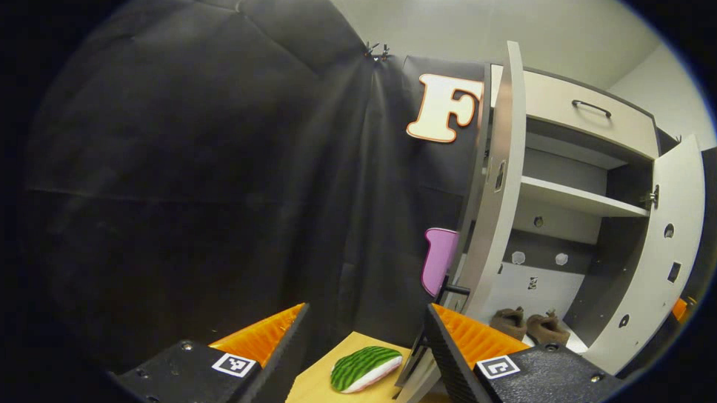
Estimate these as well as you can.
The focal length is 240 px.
For my depth test, please say which of pixel column 389, row 249 and pixel column 365, row 357 is the farther object.
Answer:
Pixel column 389, row 249
Looking at this photo, what's the depth of pixel column 396, row 115 in cm?
Answer:
Around 80.0 cm
How far off is pixel column 365, row 357 from pixel column 424, row 259 in cm?
Answer:
Around 41.2 cm
